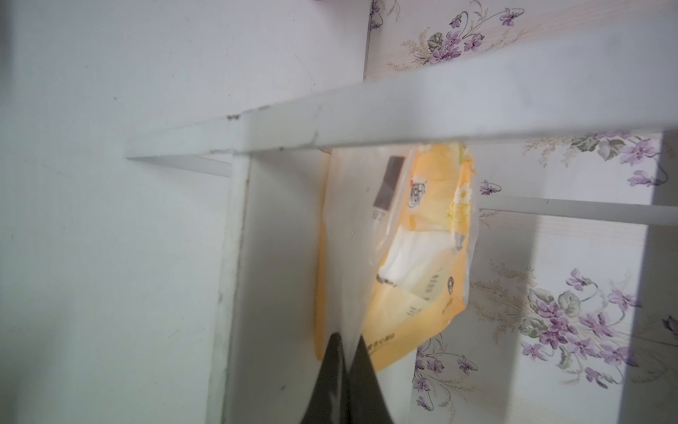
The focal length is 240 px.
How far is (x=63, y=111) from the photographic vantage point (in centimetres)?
14.8

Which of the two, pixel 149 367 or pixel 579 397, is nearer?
pixel 149 367

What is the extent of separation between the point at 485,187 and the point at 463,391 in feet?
0.93

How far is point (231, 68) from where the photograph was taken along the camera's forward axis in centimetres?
22.4

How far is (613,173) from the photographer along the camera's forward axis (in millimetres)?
259

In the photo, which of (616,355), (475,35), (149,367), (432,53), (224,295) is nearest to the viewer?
(224,295)

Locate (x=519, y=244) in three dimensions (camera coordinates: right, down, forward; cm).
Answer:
(23.2, 4.1, 31.0)

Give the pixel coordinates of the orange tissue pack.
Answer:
(422,257)

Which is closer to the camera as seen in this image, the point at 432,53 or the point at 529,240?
the point at 529,240

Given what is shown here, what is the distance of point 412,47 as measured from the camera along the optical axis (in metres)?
0.40

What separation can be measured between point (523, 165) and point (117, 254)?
0.43 m

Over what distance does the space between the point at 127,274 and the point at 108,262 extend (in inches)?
0.57

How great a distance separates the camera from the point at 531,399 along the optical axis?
0.980 feet

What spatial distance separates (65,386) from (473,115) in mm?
273

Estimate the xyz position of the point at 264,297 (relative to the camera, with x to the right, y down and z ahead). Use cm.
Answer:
(-2.8, 2.9, 8.5)

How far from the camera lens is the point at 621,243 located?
0.834 ft

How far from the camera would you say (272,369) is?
0.09 m

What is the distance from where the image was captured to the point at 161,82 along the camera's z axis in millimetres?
184
